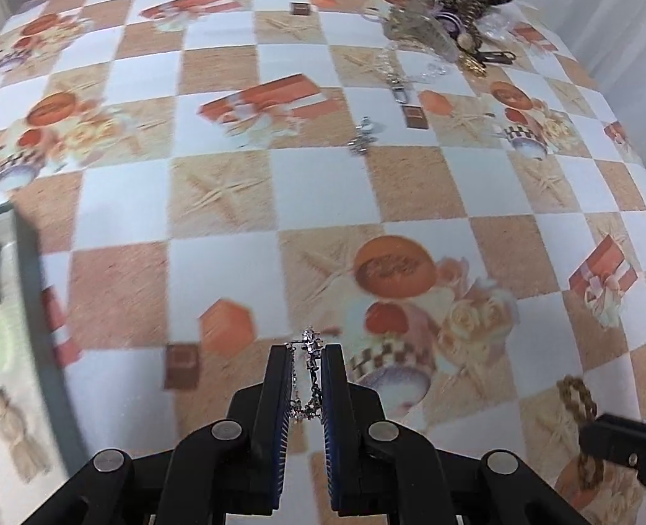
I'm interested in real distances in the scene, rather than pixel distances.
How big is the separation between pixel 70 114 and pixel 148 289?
17.4 centimetres

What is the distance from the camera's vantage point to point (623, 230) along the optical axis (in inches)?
11.19

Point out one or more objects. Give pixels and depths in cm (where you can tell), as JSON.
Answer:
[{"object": "thin silver chain", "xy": [306, 380]}, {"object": "white jewelry tray", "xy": [18, 269], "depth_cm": 15.7}, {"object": "small silver charm", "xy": [362, 139], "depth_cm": 26.7}, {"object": "silver keychain", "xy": [402, 83], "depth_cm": 30.2}, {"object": "bracelet", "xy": [578, 396]}]

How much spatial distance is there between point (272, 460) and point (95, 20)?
433 mm

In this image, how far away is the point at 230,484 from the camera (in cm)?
6.8

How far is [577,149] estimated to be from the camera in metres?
0.317

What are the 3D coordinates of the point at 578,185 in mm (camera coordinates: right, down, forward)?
(239, -70, 293)

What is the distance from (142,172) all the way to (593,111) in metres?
0.490

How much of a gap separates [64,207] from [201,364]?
142mm

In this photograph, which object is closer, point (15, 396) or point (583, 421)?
point (15, 396)

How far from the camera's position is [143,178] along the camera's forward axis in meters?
0.228

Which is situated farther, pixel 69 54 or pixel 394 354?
pixel 69 54

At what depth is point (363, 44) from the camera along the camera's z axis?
31.9cm

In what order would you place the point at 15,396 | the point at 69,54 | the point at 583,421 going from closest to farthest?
the point at 15,396
the point at 583,421
the point at 69,54

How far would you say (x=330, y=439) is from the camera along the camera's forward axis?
8.1cm

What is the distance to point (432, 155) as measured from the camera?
0.272 metres

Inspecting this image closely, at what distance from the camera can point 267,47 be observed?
0.297 m

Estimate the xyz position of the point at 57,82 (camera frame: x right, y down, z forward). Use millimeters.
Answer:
(-236, -162, 253)
